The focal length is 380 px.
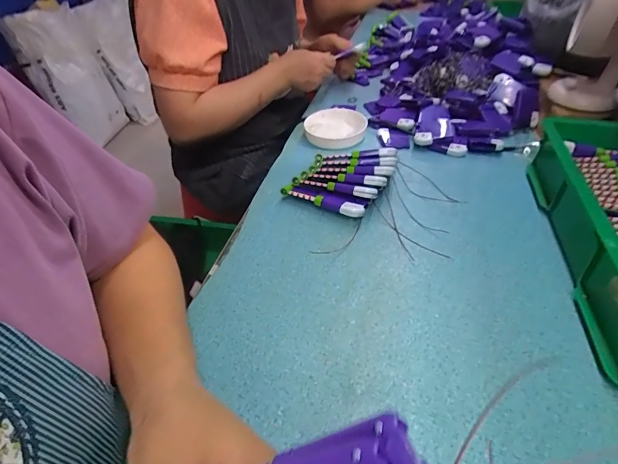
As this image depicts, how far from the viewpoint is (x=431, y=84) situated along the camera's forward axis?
75.4 centimetres

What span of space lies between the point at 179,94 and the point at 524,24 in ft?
2.608

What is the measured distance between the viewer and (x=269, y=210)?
0.526 metres

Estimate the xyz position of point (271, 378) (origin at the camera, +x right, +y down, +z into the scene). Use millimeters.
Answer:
(-33, 129, 335)

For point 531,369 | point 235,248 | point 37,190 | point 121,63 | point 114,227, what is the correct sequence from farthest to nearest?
point 121,63 > point 235,248 > point 531,369 > point 114,227 > point 37,190

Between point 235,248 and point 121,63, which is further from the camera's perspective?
point 121,63

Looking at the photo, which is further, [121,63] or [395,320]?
[121,63]

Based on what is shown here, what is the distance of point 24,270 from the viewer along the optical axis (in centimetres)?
20.3

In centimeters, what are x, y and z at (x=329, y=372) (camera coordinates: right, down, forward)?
(1.8, 12.5, 33.7)

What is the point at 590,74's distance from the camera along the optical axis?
801mm

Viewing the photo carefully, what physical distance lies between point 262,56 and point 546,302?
0.630 m

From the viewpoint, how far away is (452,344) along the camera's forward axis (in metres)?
0.358

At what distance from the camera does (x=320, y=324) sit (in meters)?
0.375

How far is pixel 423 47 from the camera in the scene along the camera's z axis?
3.092 feet

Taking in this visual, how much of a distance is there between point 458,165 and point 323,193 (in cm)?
25.7

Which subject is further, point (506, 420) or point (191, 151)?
point (191, 151)

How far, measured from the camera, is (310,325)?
375mm

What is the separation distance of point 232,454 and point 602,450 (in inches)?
11.32

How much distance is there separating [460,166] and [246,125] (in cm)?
48.5

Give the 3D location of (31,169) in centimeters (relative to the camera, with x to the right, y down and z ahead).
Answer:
(-15.4, -3.5, 21.0)

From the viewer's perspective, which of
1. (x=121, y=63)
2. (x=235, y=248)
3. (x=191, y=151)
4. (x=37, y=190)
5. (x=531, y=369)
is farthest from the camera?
(x=121, y=63)

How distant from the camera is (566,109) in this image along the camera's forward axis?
670 mm

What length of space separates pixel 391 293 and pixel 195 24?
0.549 m
